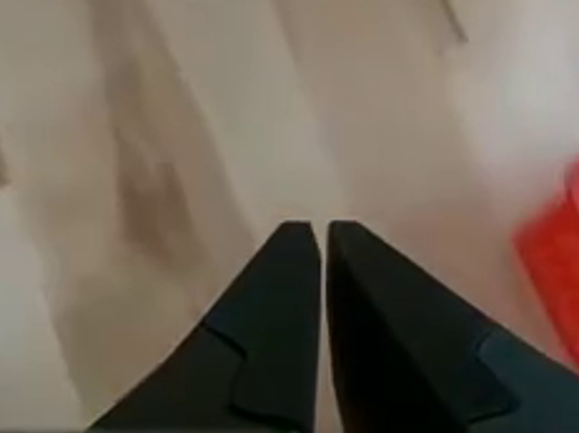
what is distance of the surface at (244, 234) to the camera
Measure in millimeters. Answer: 230 mm
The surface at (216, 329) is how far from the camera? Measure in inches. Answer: 3 in
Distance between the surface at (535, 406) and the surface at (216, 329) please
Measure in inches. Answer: 1 in
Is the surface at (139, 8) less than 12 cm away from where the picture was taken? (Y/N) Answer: N
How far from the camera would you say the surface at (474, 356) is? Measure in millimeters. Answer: 71 mm
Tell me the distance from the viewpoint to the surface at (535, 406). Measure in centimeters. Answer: 6 cm
